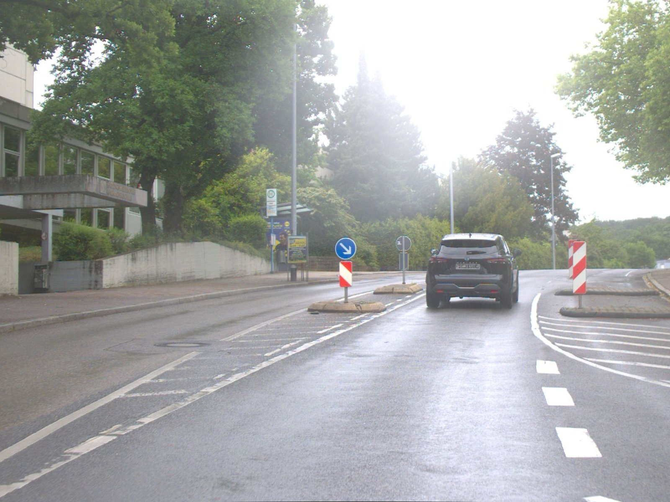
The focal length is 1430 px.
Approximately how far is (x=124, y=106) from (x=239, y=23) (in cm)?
432

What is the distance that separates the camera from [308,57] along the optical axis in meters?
44.0

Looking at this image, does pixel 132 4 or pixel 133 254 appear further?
pixel 133 254

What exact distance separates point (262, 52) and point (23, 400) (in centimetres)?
3217

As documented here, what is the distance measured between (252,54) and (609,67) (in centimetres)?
1657

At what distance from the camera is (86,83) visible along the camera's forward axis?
1773 inches

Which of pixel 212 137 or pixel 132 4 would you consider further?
pixel 212 137

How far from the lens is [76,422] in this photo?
11.5m

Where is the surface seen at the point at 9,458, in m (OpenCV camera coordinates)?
(-2.20, 1.39, 9.69)

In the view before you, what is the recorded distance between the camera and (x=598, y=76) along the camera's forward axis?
58295mm

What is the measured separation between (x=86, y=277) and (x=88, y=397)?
26027 millimetres

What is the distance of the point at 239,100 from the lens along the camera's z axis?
141 ft

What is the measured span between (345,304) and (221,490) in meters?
19.8

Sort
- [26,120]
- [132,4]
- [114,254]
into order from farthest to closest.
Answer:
[26,120], [114,254], [132,4]

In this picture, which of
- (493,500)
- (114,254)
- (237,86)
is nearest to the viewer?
(493,500)

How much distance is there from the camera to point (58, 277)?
38911 millimetres

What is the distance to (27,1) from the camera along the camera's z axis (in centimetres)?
3020

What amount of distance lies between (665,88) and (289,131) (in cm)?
1386

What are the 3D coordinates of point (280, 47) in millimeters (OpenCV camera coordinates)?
(-1651, -6107, 43333)

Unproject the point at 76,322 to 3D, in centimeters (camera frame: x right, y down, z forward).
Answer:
(-434, 120, 2412)

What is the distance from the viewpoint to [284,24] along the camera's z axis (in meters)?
43.3

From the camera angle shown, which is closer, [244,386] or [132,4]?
[244,386]

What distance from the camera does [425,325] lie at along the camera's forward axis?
25555mm
